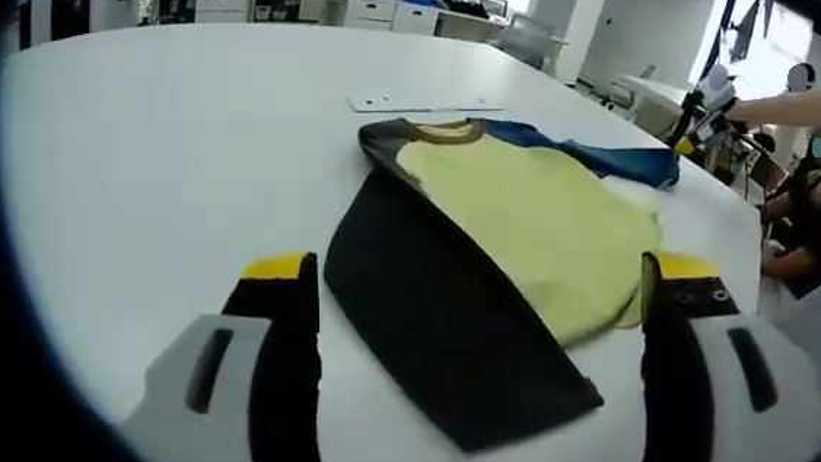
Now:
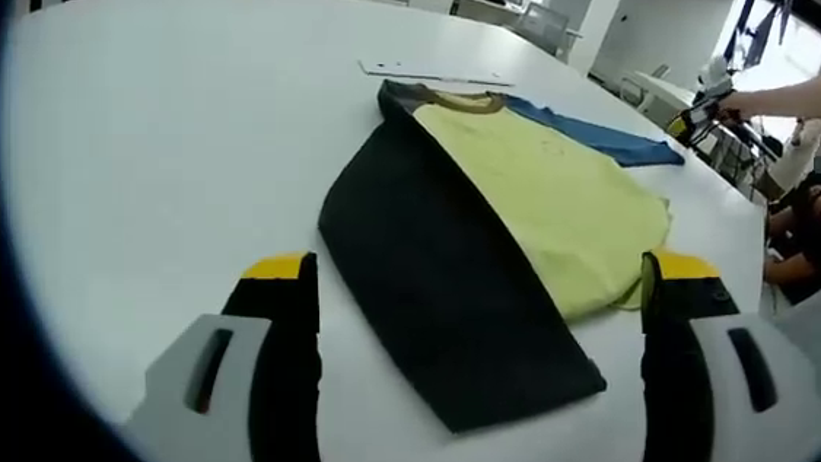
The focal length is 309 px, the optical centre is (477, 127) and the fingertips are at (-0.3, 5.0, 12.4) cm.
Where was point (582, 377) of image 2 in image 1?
[580, 395]
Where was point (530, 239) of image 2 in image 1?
[518, 270]
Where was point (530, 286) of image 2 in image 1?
[523, 314]
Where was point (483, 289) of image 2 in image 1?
[478, 322]
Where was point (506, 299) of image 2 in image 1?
[501, 330]
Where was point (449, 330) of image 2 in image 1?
[450, 360]
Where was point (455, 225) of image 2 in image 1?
[446, 264]
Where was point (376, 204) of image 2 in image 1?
[372, 250]
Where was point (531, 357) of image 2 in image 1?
[529, 381]
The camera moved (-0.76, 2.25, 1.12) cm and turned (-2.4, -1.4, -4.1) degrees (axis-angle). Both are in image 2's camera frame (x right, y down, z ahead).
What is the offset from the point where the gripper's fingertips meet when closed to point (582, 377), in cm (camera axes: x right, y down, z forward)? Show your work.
Match in image 1: (580, 395)
Lens distortion: too large to triangulate
Depth by eye ≈ 12.5 cm
Right of the camera ≈ 6.1 cm
Down from the camera ≈ 14.4 cm
Offset = (right, down, depth) − fingertips = (6.1, 14.4, 12.5) − (-0.3, 5.0, 12.4) = (6.4, 9.4, 0.1) cm
Between the fingers? no
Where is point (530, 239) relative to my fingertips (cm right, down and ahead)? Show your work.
Match in image 1: (518, 270)
Lens distortion: too large to triangulate
Depth by eye ≈ 20.7 cm
Right of the camera ≈ 3.8 cm
Down from the camera ≈ 8.0 cm
Offset = (right, down, depth) − fingertips = (3.8, 8.0, 20.7) − (-0.3, 5.0, 12.4) = (4.1, 3.0, 8.3) cm
Between the fingers? no
